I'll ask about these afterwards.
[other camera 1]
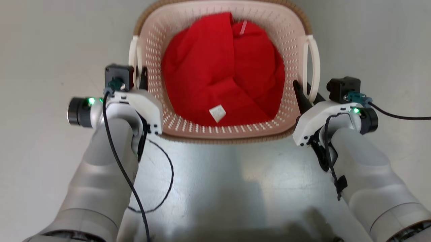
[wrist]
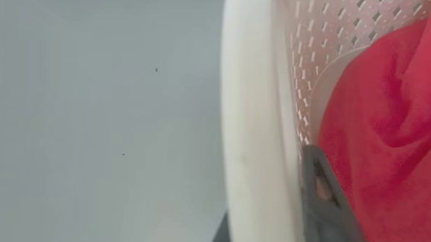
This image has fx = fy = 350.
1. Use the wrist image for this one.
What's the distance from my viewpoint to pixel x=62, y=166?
10.5 inches
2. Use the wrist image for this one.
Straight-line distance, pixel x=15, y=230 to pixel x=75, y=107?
3.6 inches
